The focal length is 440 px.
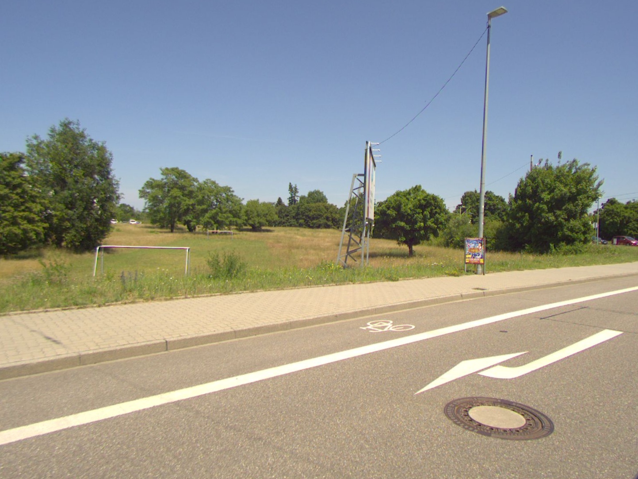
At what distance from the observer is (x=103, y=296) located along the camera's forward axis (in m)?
7.80

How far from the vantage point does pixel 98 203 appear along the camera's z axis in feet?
150

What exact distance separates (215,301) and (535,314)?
5.97 meters

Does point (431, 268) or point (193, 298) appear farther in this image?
point (431, 268)

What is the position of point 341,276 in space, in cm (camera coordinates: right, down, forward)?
(60, 96, 1192)

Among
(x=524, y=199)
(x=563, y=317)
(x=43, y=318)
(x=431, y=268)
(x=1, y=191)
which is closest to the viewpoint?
(x=43, y=318)

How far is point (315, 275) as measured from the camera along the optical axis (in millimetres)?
11694

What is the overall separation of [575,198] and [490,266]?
37.3 meters

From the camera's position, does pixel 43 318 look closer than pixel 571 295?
Yes

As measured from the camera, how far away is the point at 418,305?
9.10 metres

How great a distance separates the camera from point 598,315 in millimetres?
8212

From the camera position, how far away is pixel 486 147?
49.7ft

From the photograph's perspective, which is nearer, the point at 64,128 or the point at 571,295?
the point at 571,295

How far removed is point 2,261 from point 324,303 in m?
33.4

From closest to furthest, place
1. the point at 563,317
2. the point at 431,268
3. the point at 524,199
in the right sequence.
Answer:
the point at 563,317 < the point at 431,268 < the point at 524,199

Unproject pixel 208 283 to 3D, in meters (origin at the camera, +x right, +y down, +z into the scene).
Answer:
(-2.41, 0.94, 9.62)

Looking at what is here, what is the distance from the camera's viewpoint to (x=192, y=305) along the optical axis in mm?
7781

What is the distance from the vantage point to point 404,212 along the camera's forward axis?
136 feet

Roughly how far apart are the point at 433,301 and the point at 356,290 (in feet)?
5.73

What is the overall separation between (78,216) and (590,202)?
2072 inches

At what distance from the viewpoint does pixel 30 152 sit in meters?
43.6

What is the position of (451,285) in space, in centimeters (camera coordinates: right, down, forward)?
(345, 115, 1142)

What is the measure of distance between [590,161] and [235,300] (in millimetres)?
52660
